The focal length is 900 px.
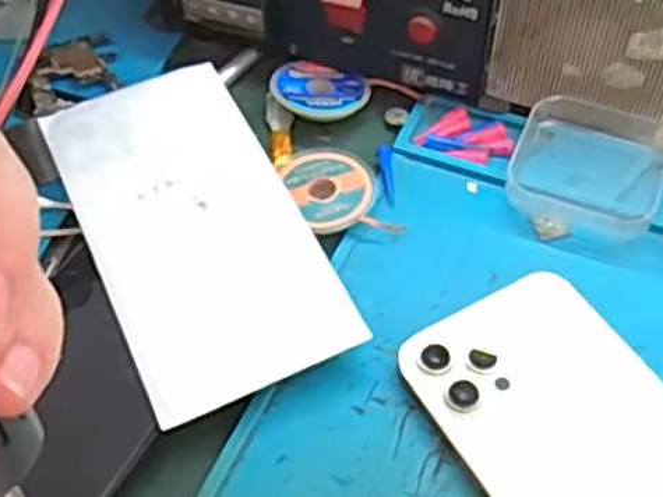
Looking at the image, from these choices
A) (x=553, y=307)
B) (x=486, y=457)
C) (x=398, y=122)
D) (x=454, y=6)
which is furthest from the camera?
(x=398, y=122)

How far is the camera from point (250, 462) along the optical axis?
0.317 m

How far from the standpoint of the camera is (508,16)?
0.379 meters

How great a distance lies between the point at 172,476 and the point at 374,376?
81 millimetres

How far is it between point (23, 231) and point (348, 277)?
21.3 centimetres

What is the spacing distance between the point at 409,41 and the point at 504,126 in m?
0.058

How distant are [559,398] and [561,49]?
0.518 feet

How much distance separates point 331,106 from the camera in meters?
0.411

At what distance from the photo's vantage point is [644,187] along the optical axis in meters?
0.379

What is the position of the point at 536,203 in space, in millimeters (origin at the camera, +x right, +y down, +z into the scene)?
(87, -19, 380)

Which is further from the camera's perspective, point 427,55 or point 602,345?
point 427,55

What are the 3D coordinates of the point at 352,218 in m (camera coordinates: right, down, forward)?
(0.009, -0.012, 0.372)

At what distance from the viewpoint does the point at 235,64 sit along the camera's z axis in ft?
1.441

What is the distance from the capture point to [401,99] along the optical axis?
418 millimetres

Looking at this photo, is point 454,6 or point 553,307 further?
point 454,6

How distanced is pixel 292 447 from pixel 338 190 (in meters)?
0.114

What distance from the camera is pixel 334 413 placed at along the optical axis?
0.327 metres

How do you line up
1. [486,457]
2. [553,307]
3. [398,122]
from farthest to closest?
[398,122] > [553,307] > [486,457]

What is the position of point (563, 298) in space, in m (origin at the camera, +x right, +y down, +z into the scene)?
(0.088, 0.019, 0.341)

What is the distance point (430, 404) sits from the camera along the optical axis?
32.1 centimetres

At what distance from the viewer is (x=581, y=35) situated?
1.258ft

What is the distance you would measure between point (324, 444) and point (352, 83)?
18.0 centimetres
